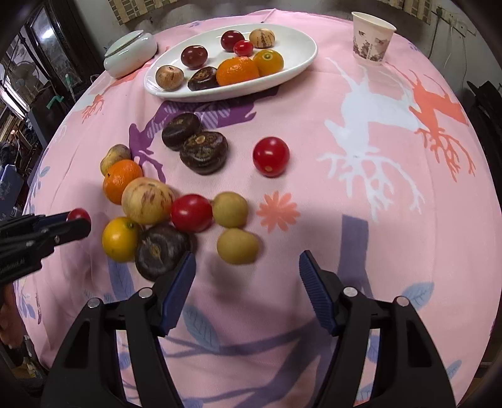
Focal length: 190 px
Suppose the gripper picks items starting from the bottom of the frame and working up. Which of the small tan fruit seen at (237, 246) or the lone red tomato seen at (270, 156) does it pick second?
The lone red tomato.
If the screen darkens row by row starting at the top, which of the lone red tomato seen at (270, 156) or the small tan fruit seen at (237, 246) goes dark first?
The lone red tomato.
